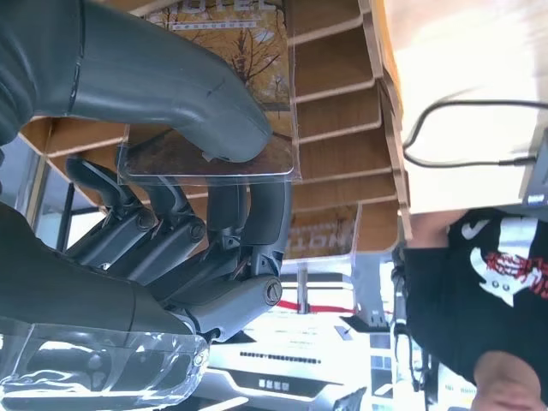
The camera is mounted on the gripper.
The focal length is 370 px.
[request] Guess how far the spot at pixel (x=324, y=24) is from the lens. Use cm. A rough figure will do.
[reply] Around 16 centimeters.
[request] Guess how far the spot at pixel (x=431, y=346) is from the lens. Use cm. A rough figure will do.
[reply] Around 112 centimeters.
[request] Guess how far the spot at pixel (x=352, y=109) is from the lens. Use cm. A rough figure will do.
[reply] Around 20 centimeters.
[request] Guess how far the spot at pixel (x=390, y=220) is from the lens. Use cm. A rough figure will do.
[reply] Around 25 centimeters.
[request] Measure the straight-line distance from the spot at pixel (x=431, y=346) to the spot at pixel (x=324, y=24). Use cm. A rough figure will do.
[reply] Straight line: 117 centimeters.
